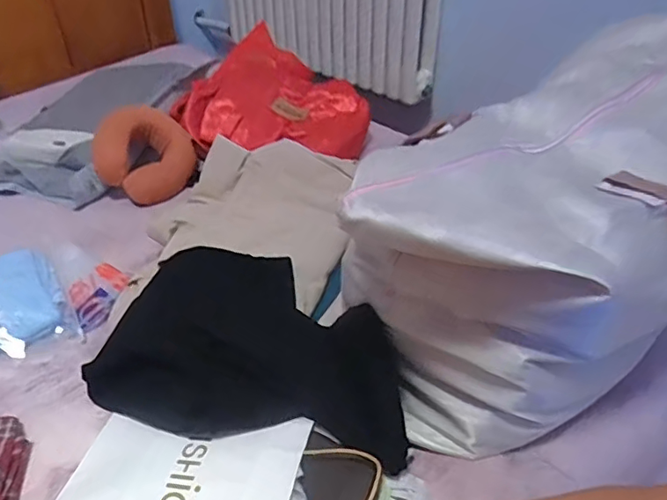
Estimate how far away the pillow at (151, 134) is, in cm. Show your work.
Opposite edges: (92, 156), (197, 156)
Real size ≈ 25.5 cm
Size in the image = 197 - 92 = 105 px
Focal length ≈ 550 px
Depth = focal length × real size / size in the image = 550 × 25.5 / 105 = 133.6 cm
